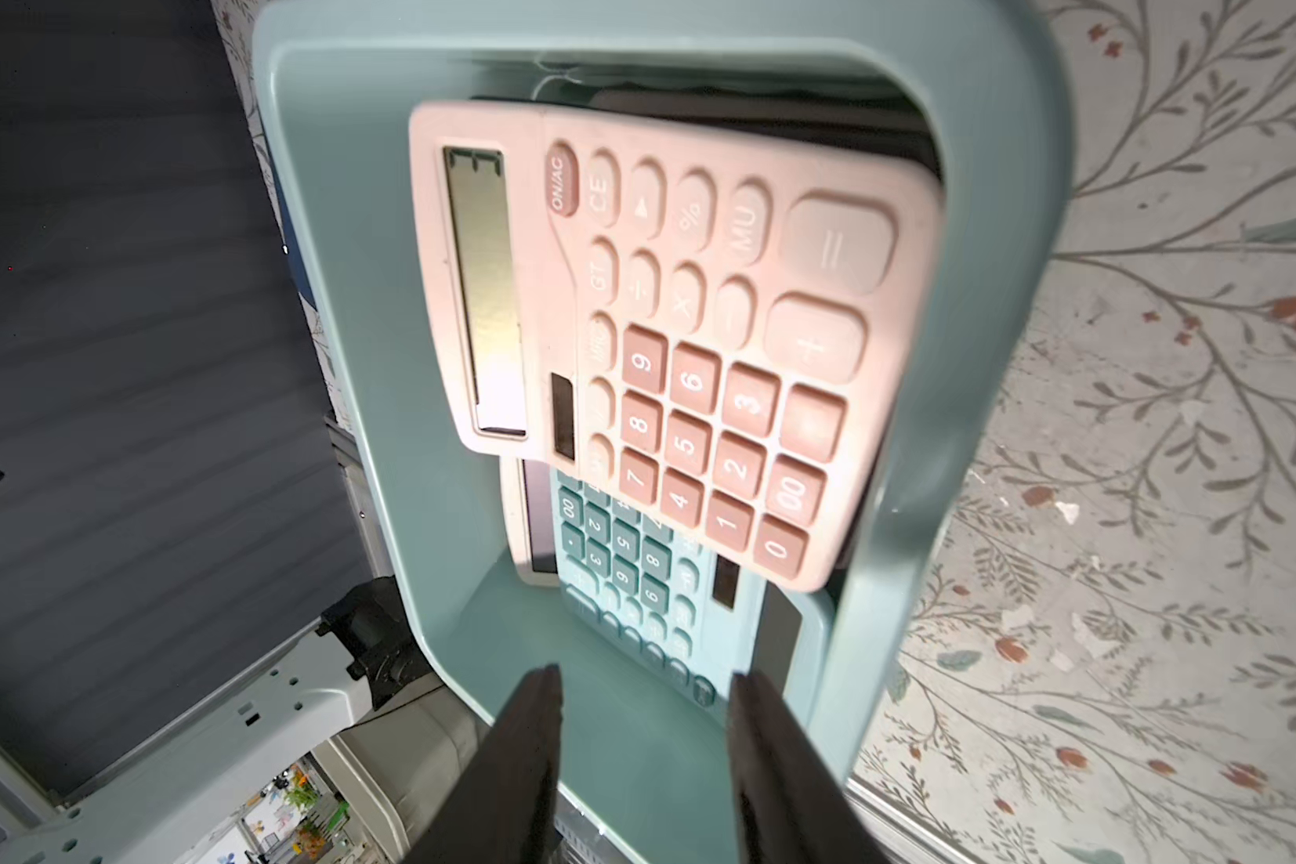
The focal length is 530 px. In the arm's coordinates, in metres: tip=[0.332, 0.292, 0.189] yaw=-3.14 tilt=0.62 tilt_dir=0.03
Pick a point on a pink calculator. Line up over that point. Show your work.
Pink calculator: at (675, 280)
Going straight down, the gripper lands at: (798, 497)
Gap right in the image ~ -0.038 m
Gap up in the image ~ 0.050 m
Image right, in the arm's axes = (cos(yaw), sin(yaw)) = (cos(-3.14), sin(-3.14)) = (-1.000, -0.002)
Image up, in the arm's axes = (-sin(yaw), cos(yaw)) = (0.002, -1.000)
Move = gap right * image right + gap up * image up = -0.038 * (-1.000, -0.002) + 0.050 * (0.002, -1.000) = (0.038, -0.050) m
New position = tip + move = (0.332, 0.292) + (0.038, -0.050) = (0.370, 0.242) m
Distance to move = sqrt(0.038**2 + (-0.050)**2) = 0.063 m
Already lined up (within 0.02 m)? 0.063 >= 0.02, so no
